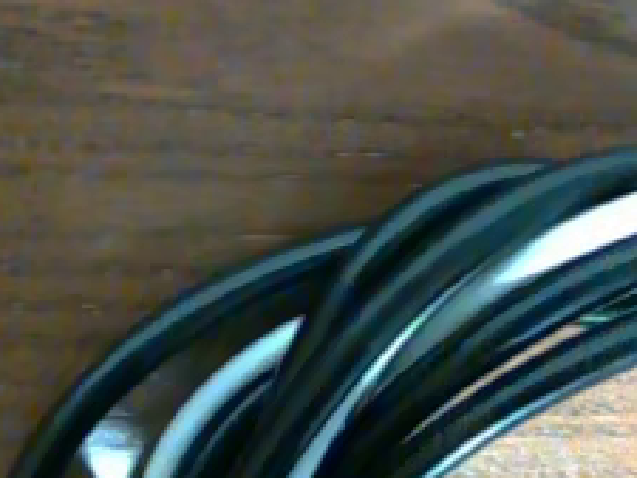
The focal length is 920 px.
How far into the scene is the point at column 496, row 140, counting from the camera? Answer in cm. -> 9.2 centimetres
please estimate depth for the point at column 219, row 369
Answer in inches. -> 3.4 inches
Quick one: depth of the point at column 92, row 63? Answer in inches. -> 3.0 inches
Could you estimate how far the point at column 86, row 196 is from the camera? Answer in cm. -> 8.0 centimetres
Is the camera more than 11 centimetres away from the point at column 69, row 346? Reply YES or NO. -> NO
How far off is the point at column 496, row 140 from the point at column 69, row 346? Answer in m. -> 0.045 metres
